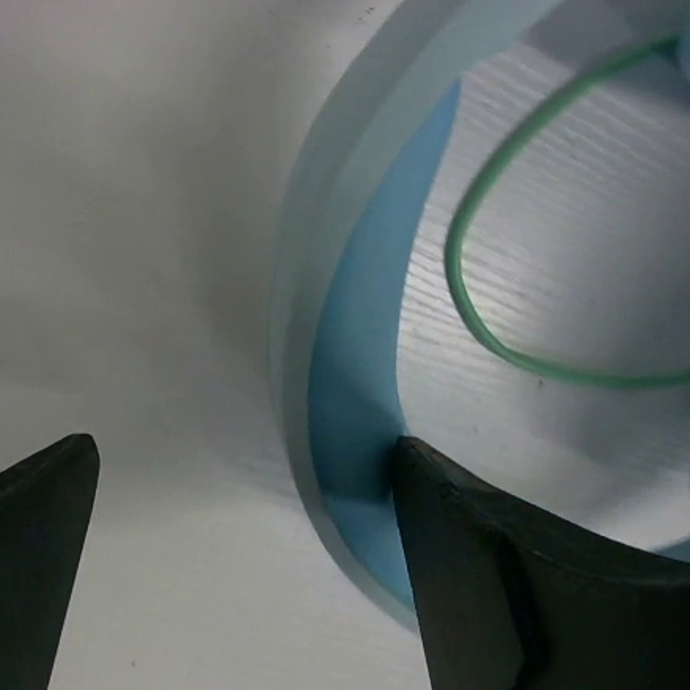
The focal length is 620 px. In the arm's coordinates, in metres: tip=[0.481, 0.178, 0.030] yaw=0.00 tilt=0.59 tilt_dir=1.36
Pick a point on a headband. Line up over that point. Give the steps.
Headband: at (343, 389)
Where the gripper would land: (232, 413)
Offset right in the picture ≈ 0.022 m
Offset up in the picture ≈ 0.018 m
Picture right, in the arm's axes = (cos(yaw), sin(yaw)) = (cos(0.00), sin(0.00)) = (1.000, 0.000)
Picture up, in the arm's axes = (-sin(yaw), cos(yaw)) = (0.000, 1.000)
Move = offset right * picture right + offset up * picture up = 0.022 * (1.000, 0.000) + 0.018 * (0.000, 1.000) = (0.022, 0.018) m
Target = tip + move = (0.481, 0.178) + (0.022, 0.018) = (0.503, 0.196) m
Distance to move = sqrt(0.022^2 + 0.018^2) = 0.028 m
Already lined up (within 0.02 m)? 0.028 >= 0.02, so no
